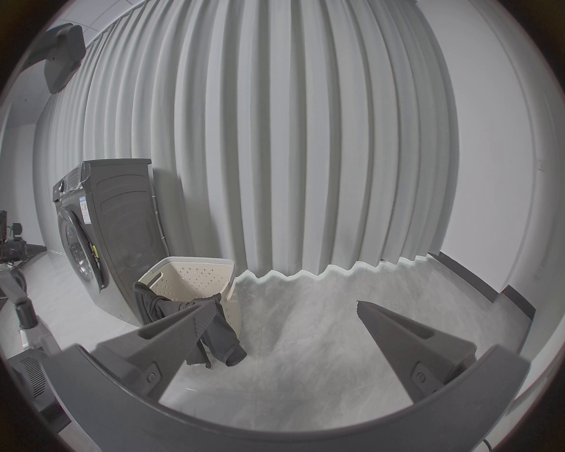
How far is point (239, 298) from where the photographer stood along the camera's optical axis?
2.848 ft

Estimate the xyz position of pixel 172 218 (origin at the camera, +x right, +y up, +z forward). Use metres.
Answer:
(-0.738, 0.053, 0.894)

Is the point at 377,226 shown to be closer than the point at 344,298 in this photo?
No

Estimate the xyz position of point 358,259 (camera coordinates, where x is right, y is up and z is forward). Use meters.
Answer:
(0.594, -0.262, 1.119)

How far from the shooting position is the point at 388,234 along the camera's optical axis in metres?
1.020

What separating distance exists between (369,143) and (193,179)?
3.543ft

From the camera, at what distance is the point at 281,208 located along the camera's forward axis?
916 mm

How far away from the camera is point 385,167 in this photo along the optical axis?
2.771ft

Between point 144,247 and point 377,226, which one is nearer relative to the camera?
point 144,247

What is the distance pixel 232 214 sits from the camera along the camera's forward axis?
910mm

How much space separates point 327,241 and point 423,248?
0.990m

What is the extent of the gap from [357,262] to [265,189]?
89.9 centimetres

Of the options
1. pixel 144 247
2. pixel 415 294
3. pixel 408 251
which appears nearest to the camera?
pixel 144 247

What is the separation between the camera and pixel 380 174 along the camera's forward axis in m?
0.873

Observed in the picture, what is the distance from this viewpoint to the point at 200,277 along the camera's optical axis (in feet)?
2.185

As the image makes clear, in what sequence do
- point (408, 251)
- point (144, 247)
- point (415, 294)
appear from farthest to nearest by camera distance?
point (408, 251)
point (415, 294)
point (144, 247)

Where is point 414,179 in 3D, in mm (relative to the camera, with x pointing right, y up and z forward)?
(922, 324, 843)

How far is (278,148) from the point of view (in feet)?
2.659

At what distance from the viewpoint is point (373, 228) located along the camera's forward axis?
0.997 m

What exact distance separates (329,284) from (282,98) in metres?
1.185

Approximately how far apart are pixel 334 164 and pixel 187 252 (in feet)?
3.797

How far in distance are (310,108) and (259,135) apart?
0.340 m

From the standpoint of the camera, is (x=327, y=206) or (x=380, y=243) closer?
(x=327, y=206)
